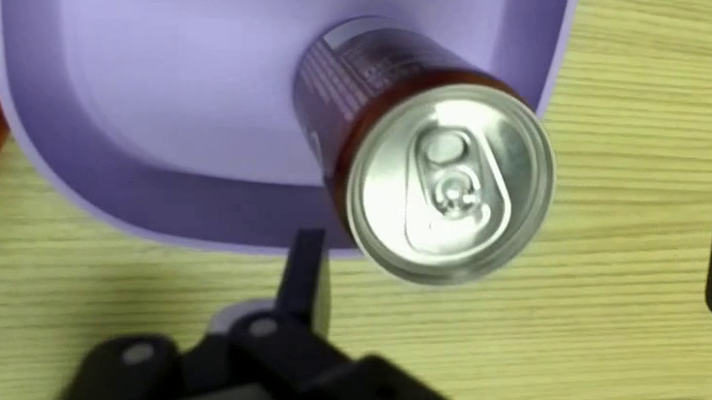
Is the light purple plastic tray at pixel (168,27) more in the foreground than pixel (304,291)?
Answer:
No
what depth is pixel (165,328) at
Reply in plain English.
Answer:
That's 29.3 centimeters.
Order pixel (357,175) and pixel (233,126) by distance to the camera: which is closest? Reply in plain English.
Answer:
The closer one is pixel (357,175).
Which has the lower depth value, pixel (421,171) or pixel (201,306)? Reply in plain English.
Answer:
It's pixel (421,171).
